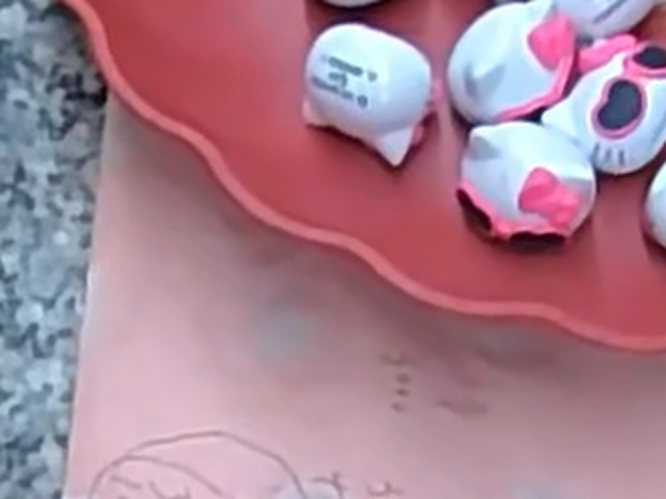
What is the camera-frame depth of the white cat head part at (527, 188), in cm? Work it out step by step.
Edge pixels: (458, 182), (597, 182)
Actual size across the line of sight ≈ 2.7 cm
Size in the image = 597 - 458 = 139 px
Focal length ≈ 1550 px
Distance from the camera = focal length * actual size / size in the image = 1550 * 2.7 / 139 = 30.1 cm
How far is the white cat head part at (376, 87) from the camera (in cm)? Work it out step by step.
Edge pixels: (306, 54), (428, 118)
Actual size across the line of sight ≈ 2.7 cm
Size in the image = sqrt((428 - 306)^2 + (118 - 54)^2) = 138 px
Distance from the camera = focal length * actual size / size in the image = 1550 * 2.7 / 138 = 30.3 cm
